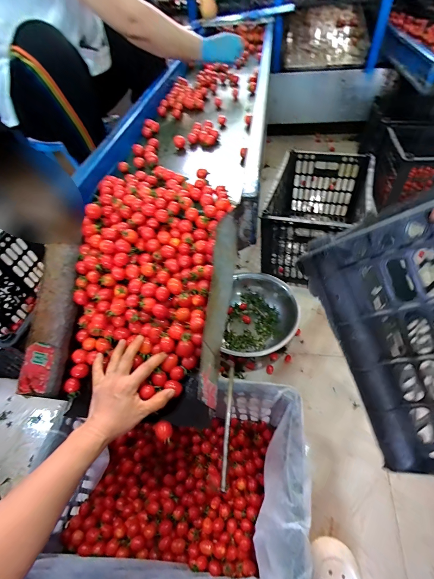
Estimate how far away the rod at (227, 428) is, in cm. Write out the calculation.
Endpoints: (231, 362), (223, 493)
Physical size ≈ 17.8 cm
Size in the image = √((231 - 223)² + (493 - 362)²) = 131 px
Focal length ≈ 270 px
Distance = focal length · physical size / size in the image = 270 · 17.8 / 131 = 36.7 cm
